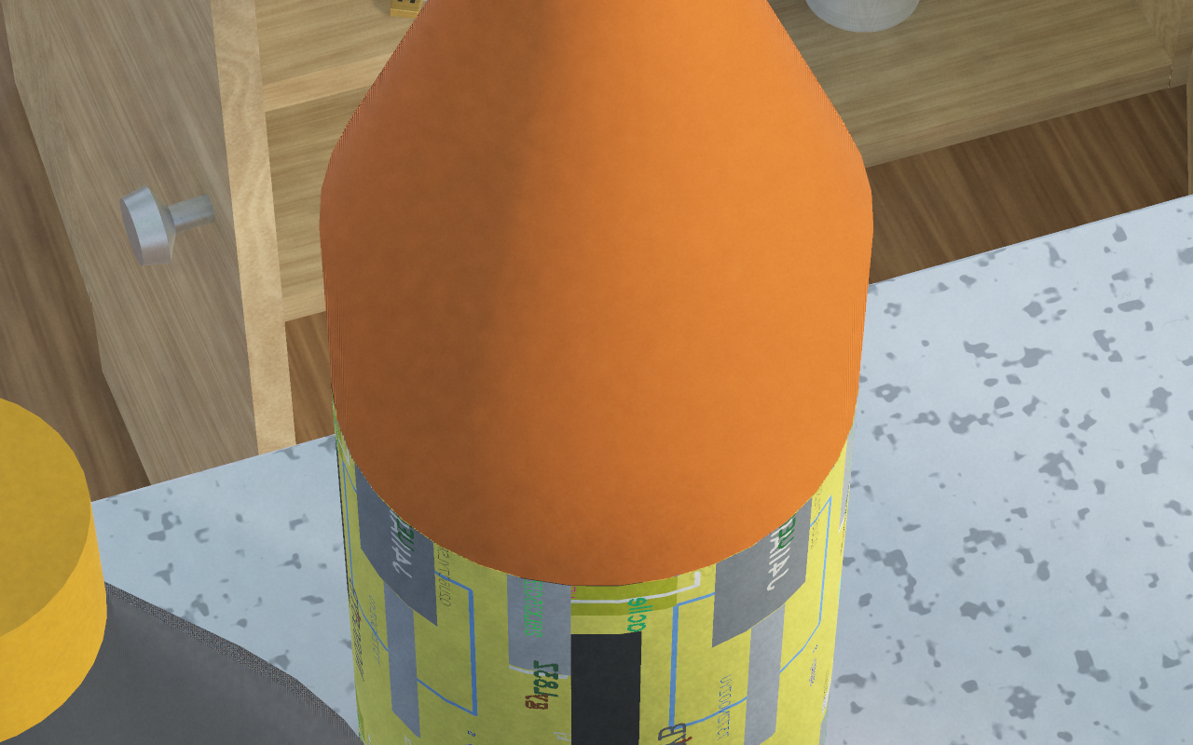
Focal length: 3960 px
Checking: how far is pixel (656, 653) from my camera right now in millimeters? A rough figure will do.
approximately 563 millimetres
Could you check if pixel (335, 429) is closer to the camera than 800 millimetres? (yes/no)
yes
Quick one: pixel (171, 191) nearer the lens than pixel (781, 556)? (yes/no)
no
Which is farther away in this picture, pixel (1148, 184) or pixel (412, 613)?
pixel (1148, 184)
